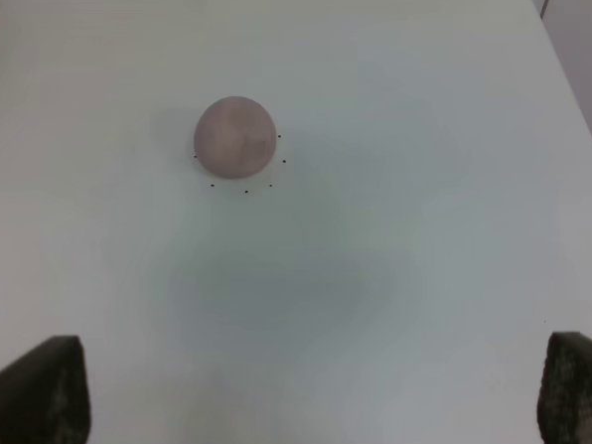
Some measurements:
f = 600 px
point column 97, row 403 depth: 0.367 m
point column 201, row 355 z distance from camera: 0.392 m
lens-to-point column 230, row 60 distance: 0.596 m
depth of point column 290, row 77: 0.581 m
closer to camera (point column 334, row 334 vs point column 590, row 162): point column 334, row 334
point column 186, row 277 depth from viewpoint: 0.430 m
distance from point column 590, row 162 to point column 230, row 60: 0.342 m
